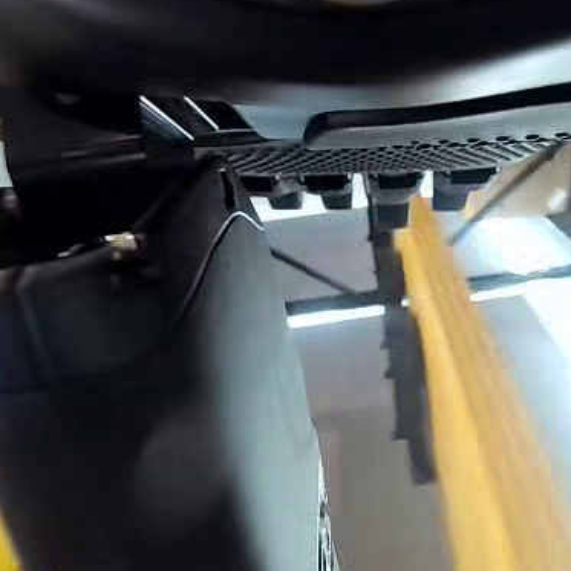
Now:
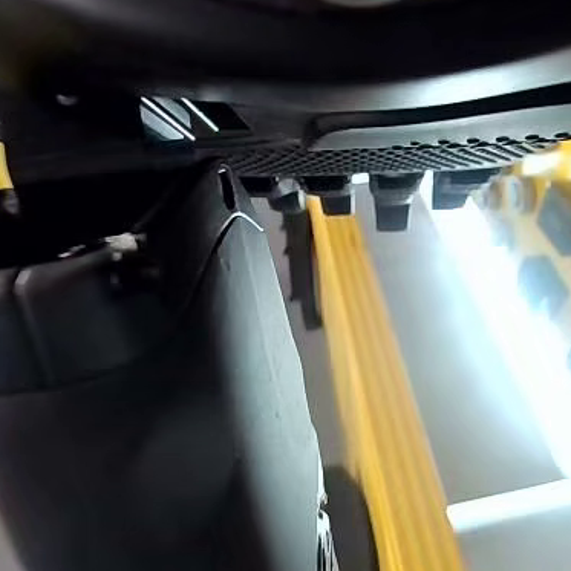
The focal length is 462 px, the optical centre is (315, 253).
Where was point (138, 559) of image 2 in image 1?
on the gripper
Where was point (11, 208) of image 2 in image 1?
on the gripper
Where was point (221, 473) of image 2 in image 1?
on the gripper
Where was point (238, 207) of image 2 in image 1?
on the gripper
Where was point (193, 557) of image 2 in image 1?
on the gripper
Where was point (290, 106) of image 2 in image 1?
on the gripper
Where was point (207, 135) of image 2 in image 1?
on the gripper
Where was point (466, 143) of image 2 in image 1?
on the gripper
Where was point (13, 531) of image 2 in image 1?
on the gripper
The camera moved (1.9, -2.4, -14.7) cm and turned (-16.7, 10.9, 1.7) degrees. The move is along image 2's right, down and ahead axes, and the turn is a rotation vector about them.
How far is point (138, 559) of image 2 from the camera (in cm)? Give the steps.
In image 1: it moves with the camera, so can't triangulate
Depth by eye ≈ 5.9 cm
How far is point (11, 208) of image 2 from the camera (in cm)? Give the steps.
In image 1: it moves with the camera, so can't triangulate
Depth by eye ≈ 6.0 cm
